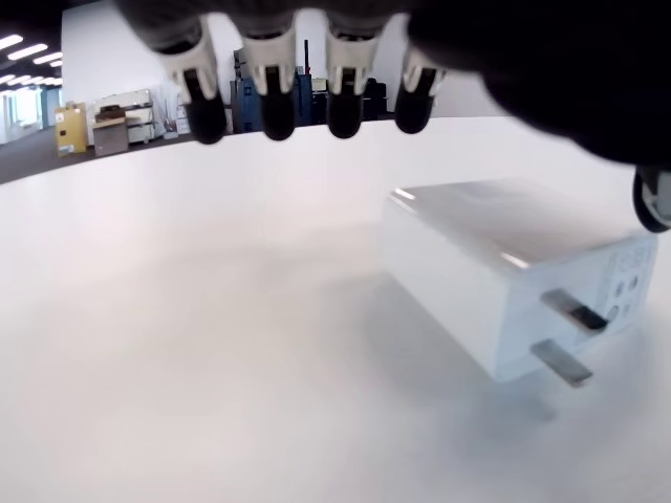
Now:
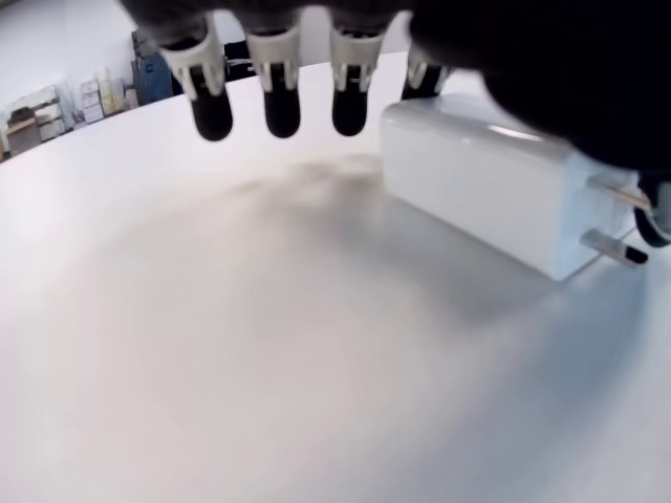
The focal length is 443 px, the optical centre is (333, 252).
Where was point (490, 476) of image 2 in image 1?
out of view
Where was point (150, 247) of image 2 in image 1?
[171, 279]
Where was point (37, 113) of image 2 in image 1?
[127, 114]
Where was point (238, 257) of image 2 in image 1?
[236, 303]
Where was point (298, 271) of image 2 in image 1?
[277, 326]
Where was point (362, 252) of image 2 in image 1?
[338, 319]
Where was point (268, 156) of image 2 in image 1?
[307, 211]
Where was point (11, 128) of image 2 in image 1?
[98, 123]
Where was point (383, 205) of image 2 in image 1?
[380, 278]
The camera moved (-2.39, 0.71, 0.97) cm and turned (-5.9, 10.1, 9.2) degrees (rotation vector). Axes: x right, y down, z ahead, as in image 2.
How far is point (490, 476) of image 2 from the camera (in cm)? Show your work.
Match in image 1: out of view, so can't triangulate
Estimated depth ≈ 5.1 cm
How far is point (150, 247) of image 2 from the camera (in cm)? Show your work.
Match in image 1: (171, 279)
Lens distortion: too large to triangulate
Estimated depth ≈ 12.0 cm
